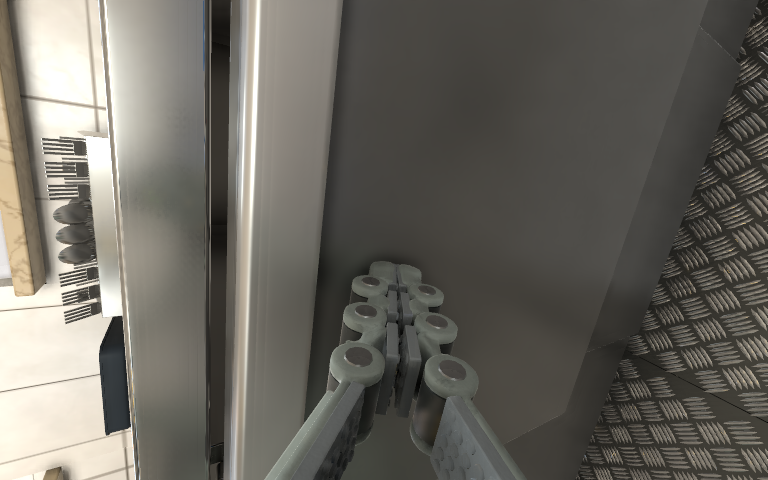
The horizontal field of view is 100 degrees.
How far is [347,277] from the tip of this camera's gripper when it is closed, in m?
0.025

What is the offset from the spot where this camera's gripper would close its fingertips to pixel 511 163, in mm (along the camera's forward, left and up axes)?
(41, -71, 72)

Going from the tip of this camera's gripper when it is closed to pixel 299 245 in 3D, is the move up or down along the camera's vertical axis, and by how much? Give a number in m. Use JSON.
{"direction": "up", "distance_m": 0.025}

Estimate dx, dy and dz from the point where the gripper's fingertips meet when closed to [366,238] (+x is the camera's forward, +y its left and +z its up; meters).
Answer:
(0.006, 0.013, 0.028)

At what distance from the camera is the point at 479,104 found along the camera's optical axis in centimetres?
16.3

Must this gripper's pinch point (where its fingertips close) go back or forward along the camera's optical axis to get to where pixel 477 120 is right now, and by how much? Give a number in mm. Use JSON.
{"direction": "forward", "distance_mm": 19}

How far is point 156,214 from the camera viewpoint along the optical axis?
157 mm

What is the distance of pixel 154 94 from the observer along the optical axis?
0.144m

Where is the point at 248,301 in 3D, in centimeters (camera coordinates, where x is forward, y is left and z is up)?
(11.8, 5.0, -2.3)

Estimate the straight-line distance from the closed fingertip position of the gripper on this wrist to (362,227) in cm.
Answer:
3.6

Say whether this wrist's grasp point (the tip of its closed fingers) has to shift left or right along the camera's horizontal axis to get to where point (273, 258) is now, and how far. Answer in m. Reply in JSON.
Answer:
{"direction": "left", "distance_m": 0.045}

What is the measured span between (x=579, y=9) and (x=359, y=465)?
0.974ft

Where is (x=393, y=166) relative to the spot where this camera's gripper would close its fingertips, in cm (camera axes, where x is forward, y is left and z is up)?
(0.2, 0.0, 6.1)

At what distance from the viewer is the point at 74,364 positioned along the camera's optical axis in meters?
0.780

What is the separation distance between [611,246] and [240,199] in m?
0.306

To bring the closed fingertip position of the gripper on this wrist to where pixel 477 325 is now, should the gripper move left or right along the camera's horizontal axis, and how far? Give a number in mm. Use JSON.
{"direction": "right", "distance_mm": 59}

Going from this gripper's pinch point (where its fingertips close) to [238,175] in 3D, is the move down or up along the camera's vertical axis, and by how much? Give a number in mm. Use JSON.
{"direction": "up", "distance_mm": 50}

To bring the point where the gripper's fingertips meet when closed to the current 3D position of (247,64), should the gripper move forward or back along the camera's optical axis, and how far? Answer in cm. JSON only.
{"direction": "back", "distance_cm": 4.9}

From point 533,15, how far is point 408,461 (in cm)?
28.3

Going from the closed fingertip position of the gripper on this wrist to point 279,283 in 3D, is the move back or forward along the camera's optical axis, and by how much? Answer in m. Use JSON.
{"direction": "back", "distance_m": 0.026}
